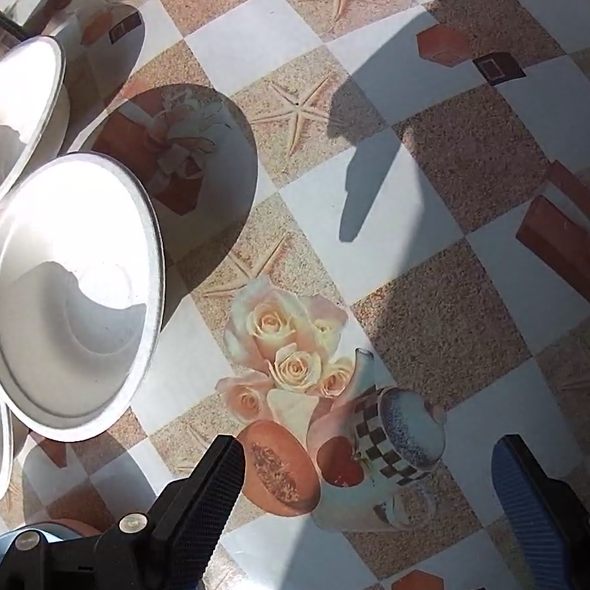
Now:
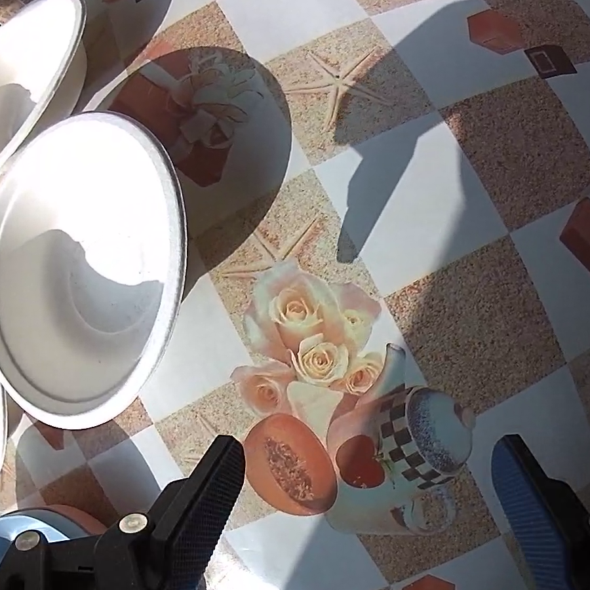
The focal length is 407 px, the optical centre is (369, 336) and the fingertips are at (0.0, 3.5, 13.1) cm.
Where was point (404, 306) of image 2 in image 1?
[369, 312]
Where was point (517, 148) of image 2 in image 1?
[469, 155]
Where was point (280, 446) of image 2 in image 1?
[265, 450]
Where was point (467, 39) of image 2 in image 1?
[416, 55]
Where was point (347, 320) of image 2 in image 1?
[317, 329]
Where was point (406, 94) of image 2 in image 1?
[361, 114]
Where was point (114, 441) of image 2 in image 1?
[113, 455]
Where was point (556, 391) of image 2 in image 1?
[525, 383]
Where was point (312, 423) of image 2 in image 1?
[292, 428]
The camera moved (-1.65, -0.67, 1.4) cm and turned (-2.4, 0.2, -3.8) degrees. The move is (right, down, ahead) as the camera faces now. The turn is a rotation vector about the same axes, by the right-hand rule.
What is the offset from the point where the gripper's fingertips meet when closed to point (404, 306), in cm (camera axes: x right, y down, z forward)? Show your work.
In image 1: (369, 312)
Lens distortion: small
Without the rotation = (369, 312) rotated by (2.4, -0.2, 3.8) degrees = (370, 295)
Disparity in x = 370 - 404 = -34 px
Pixels from centre = 370 - 369 = 1 px
Depth = (focal length * move right - pixels from centre * move ahead) / disparity = (407 * (-1.65) - 1 * 1.4) / (-34) = (-671.55 - 1.4) / (-34) = -672.95 / (-34) = 19.8 cm
Right of the camera = (x - centre x) * depth / focal length = (404 - 369) * 19.8 / 407 = 1.7 cm
Down from the camera = (y - centre y) * depth / focal length = (306 - 336) * 19.8 / 407 = -1.5 cm
Offset = (right, down, depth) - fingertips = (1.7, -1.5, 19.8) - (0.0, 3.5, 13.1) = (1.7, -5.0, 6.7) cm
Between the fingers? no
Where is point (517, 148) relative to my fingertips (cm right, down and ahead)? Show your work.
In image 1: (469, 155)
Lens distortion: too large to triangulate
Depth by eye: about 18.9 cm
Right of the camera: about 7.8 cm
Down from the camera: about -9.9 cm
Offset = (right, down, depth) - fingertips = (7.8, -9.9, 18.9) - (0.0, 3.5, 13.1) = (7.8, -13.4, 5.8) cm
Between the fingers? no
